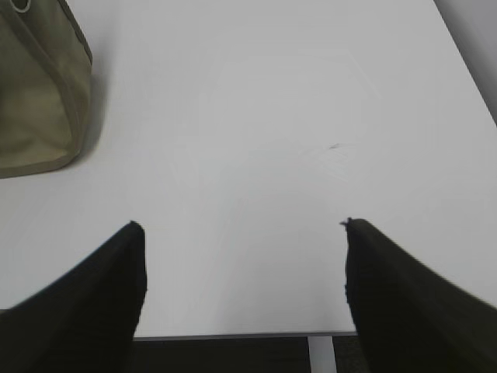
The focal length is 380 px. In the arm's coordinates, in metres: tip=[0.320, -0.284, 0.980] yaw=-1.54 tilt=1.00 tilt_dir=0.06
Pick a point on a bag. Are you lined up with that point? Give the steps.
Bag: pixel (45, 54)
Where the gripper would land if lowered vertically: (254, 350)
Error right in the image ≈ -0.169 m
Error up in the image ≈ 0.218 m
Image right, in the arm's axes = (cos(yaw), sin(yaw)) = (cos(-1.54), sin(-1.54)) = (0.031, -1.000)
Image up, in the arm's axes = (-sin(yaw), cos(yaw)) = (1.000, 0.031)
Move = error right * image right + error up * image up = -0.169 * (0.031, -1.000) + 0.218 * (1.000, 0.031) = (0.213, 0.176) m
Target = tip + move = (0.320, -0.284) + (0.213, 0.176) = (0.533, -0.108) m
Length of the move = sqrt(0.213^2 + 0.176^2) = 0.276 m
Lined up (within 0.02 m)? 0.276 >= 0.02, so no
